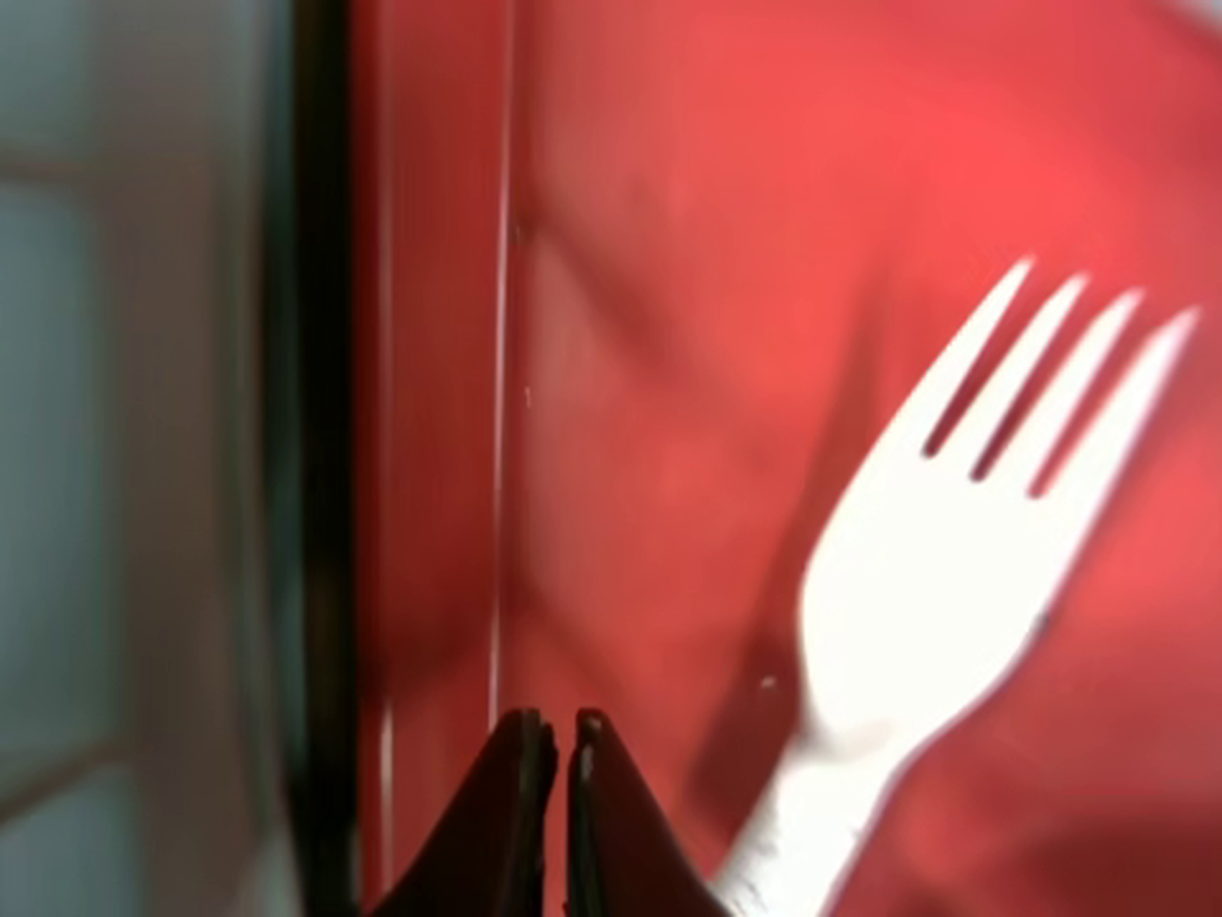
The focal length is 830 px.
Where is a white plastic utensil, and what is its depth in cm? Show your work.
Pixel: (943, 559)
Opposite edges: (824, 535), (1026, 643)
Apparent span = √((1026 - 824)² + (643 - 535)²) = 229 px
Actual span ≈ 2.6 cm
Depth = focal length × actual span / apparent span = 830 × 2.6 / 229 = 9.4 cm
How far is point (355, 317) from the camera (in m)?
0.10
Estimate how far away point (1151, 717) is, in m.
0.10
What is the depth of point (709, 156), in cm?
10.1
